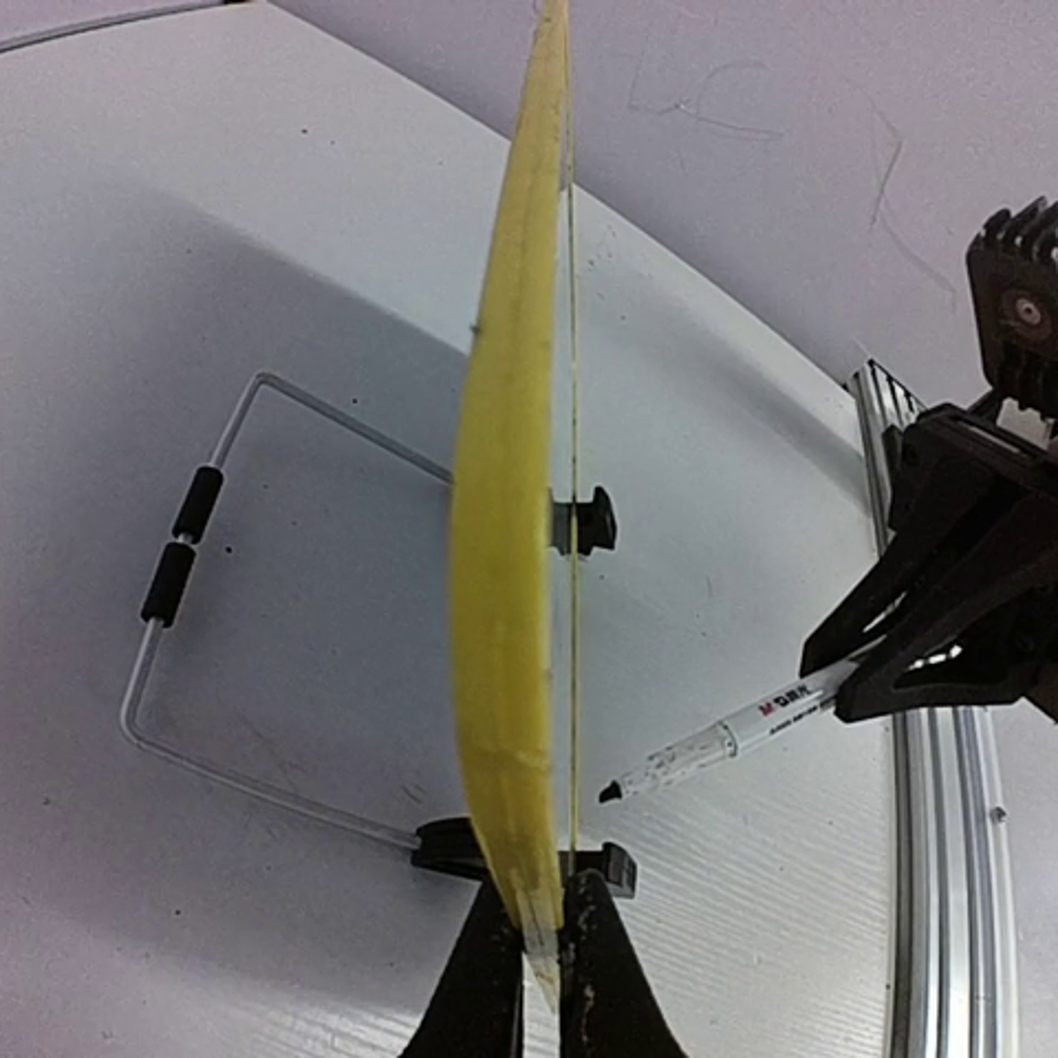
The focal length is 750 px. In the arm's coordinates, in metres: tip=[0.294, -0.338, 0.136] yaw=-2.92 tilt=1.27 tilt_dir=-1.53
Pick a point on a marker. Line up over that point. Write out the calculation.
Marker: at (752, 726)
Where the gripper would land: (317, 987)
Offset right in the picture ≈ 0.064 m
Offset up in the picture ≈ 0.050 m
Picture right, in the arm's axes = (cos(yaw), sin(yaw)) = (cos(-2.92), sin(-2.92)) = (-0.976, -0.220)
Picture up, in the arm's axes = (-sin(yaw), cos(yaw)) = (0.220, -0.976)
Move = offset right × picture right + offset up × picture up = 0.064 × (-0.976, -0.220) + 0.050 × (0.220, -0.976) = (-0.051, -0.063) m
Target = tip + move = (0.294, -0.338) + (-0.051, -0.063) = (0.243, -0.401) m
Length of the move = √((-0.051)² + (-0.063)²) = 0.081 m
Lined up before moving (within 0.02 m)? 0.081 ≥ 0.02, so no
